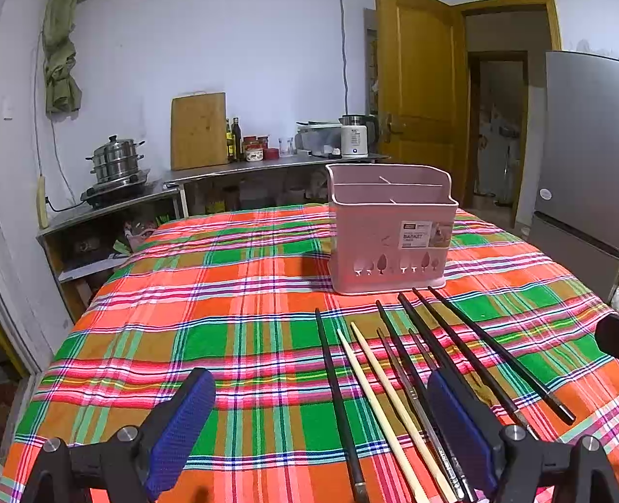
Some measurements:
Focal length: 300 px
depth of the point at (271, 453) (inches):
6.6
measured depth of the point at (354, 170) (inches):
15.2
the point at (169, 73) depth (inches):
54.7
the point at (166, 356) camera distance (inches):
10.2
